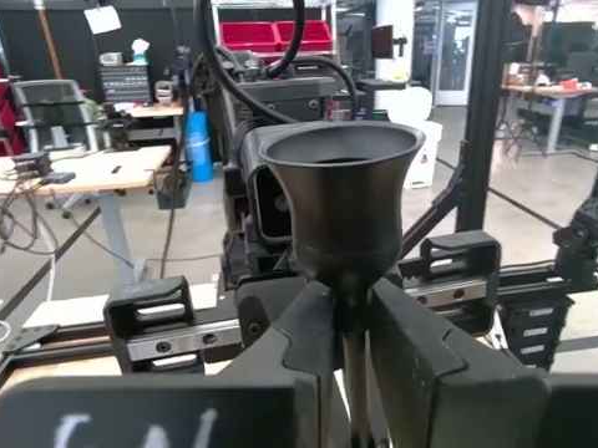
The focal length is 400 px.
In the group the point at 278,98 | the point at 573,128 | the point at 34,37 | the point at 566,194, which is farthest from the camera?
the point at 573,128

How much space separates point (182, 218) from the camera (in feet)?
10.843

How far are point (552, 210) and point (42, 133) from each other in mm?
4184

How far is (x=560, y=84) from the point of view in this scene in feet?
14.593

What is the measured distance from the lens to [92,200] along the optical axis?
146.96 inches

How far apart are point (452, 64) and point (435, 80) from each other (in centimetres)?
29.7

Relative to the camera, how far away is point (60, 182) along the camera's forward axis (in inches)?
69.05

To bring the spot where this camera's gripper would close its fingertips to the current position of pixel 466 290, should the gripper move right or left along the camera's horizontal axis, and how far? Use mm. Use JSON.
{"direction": "right", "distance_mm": 73}

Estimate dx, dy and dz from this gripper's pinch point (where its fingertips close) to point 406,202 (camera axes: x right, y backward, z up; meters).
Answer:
(0.936, -3.410, 0.211)

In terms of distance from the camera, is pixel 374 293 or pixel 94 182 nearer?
pixel 374 293

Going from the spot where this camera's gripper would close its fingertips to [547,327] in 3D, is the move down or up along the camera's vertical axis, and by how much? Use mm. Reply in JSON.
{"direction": "down", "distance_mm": 172}

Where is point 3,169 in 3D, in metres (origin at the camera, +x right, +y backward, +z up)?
(-1.420, -1.985, 0.260)

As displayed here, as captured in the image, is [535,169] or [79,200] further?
[535,169]

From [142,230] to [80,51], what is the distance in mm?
2198

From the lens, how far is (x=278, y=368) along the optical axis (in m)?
0.061

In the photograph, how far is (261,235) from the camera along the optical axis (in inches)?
8.01

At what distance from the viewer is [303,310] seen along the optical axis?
83 mm

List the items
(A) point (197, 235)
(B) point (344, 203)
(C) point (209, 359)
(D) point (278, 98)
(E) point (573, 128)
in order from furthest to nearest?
(E) point (573, 128) > (A) point (197, 235) > (D) point (278, 98) > (C) point (209, 359) > (B) point (344, 203)

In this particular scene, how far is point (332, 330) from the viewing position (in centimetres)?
7.5

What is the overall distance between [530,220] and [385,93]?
163.1 cm

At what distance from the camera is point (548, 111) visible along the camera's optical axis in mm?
4538

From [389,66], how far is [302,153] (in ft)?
12.633

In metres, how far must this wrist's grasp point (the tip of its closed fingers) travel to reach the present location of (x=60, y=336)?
0.702

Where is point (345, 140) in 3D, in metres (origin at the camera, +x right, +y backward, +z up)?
(0.011, -0.094, 0.020)

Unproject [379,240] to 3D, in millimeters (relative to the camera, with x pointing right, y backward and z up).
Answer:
(17, -85, -4)

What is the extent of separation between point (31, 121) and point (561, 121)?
5290 mm

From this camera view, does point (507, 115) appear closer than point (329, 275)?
No
